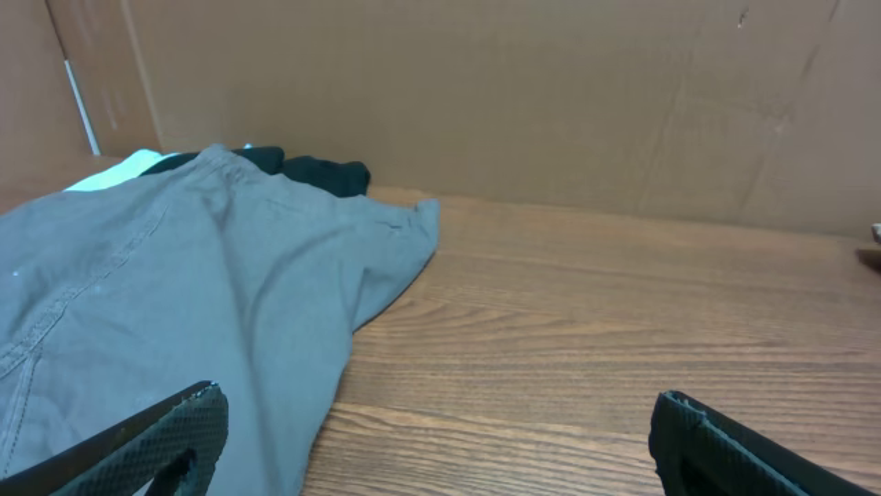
The left-right offset of the grey cloth at (x=194, y=274) with respect to the end effector is 6.8 inches left.
The forward offset of the grey cloth at (x=194, y=274) from the gripper's fingertips along the approach axis is 7.9 inches.
